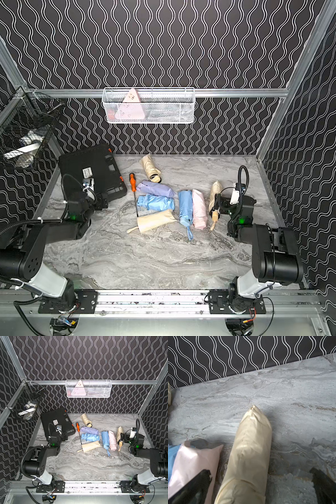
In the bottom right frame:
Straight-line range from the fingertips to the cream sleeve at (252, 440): 6.0 cm.
